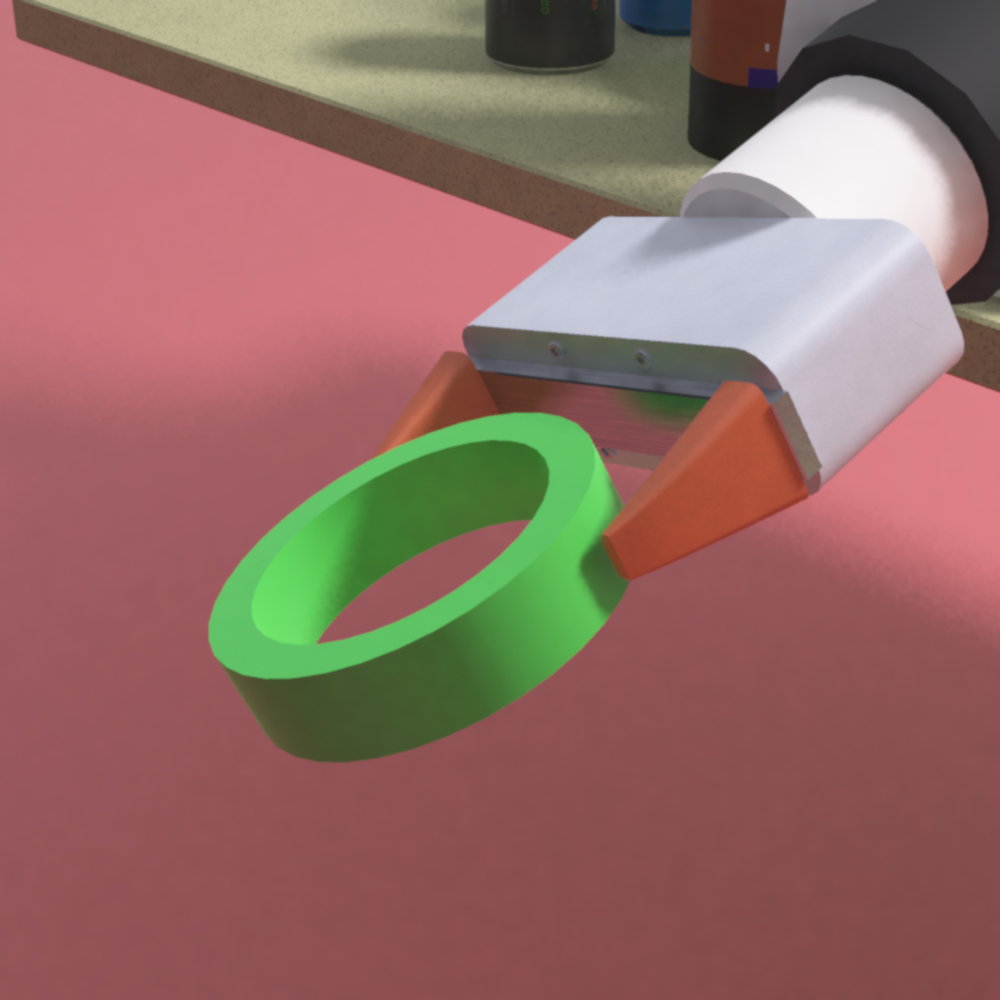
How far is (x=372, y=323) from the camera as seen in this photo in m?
2.501

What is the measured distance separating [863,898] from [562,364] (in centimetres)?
111.3

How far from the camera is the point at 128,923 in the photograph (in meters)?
1.512

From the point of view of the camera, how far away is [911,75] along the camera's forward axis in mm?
507

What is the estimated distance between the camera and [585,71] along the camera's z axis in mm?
1126

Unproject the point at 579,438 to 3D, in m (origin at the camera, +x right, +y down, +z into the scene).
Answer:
(0.018, -0.014, 0.459)

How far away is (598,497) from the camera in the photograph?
0.440m

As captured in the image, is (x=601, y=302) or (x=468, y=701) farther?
(x=601, y=302)

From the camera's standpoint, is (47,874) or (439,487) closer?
(439,487)

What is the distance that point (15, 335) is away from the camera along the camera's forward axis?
8.131 ft

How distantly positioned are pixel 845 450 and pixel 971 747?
1309 mm

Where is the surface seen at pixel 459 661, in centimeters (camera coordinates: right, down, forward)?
(-0.8, 3.4, 41.7)

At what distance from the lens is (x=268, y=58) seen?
45.46 inches

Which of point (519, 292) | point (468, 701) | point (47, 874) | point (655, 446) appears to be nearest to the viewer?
point (468, 701)

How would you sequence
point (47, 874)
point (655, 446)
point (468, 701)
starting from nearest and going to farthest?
point (468, 701)
point (655, 446)
point (47, 874)

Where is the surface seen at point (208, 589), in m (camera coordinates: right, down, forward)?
(-0.282, 0.087, 1.940)

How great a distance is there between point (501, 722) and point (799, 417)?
1.319 meters

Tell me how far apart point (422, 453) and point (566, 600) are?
80mm

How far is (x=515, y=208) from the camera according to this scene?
3.288 feet

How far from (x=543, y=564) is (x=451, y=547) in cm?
158.8

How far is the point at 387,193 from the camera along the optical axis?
291.6 centimetres

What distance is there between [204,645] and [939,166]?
1.421 metres

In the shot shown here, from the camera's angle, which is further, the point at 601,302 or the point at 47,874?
the point at 47,874
